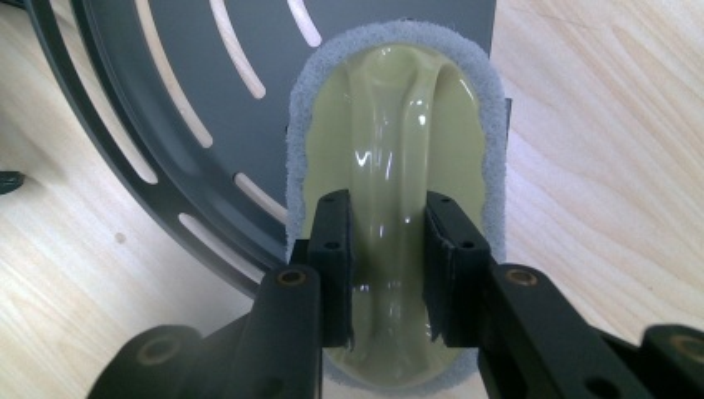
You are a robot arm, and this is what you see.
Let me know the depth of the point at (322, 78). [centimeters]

Approximately 10.4cm.

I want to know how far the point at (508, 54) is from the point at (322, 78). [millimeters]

Approximately 126mm.

